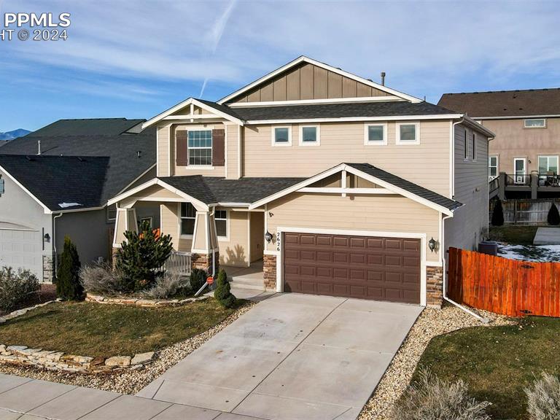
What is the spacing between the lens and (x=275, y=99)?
20783 mm

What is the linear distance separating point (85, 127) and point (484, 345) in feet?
101

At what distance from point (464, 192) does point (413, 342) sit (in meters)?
8.51

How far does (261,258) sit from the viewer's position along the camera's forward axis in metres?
20.3

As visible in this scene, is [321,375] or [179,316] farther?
[179,316]

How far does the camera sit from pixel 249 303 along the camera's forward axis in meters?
14.7

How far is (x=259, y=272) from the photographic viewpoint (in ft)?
60.1

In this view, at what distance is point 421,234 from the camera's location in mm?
14223

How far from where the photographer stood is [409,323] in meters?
12.7

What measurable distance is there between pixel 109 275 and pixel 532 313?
12.0 meters

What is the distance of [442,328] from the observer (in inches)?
487

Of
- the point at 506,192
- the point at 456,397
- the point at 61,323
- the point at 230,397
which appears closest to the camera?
the point at 456,397

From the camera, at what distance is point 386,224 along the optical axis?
1466cm

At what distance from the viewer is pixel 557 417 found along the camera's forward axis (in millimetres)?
7376

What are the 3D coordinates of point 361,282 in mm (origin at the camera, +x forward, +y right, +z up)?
(15040, 2335, -2083)

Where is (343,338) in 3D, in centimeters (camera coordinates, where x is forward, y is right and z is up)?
(1186, 143, -291)

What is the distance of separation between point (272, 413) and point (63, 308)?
360 inches

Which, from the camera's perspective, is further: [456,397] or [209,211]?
[209,211]

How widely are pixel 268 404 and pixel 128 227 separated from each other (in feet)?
35.1

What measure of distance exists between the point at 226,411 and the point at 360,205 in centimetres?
776

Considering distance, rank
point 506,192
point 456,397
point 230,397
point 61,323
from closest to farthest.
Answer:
point 456,397 → point 230,397 → point 61,323 → point 506,192

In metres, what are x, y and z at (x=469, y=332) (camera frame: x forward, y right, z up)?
(11.92, 4.33, -2.81)

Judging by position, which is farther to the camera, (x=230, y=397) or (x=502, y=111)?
(x=502, y=111)
